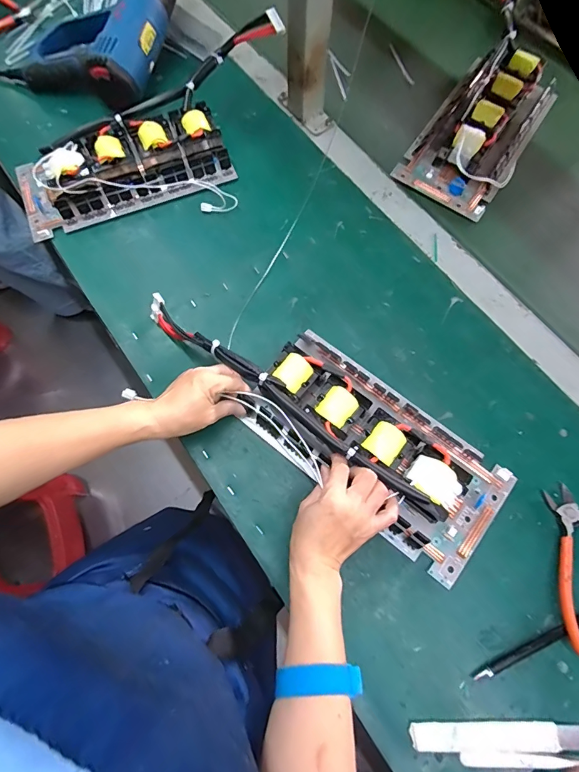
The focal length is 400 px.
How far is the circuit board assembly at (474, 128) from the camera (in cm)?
57.4
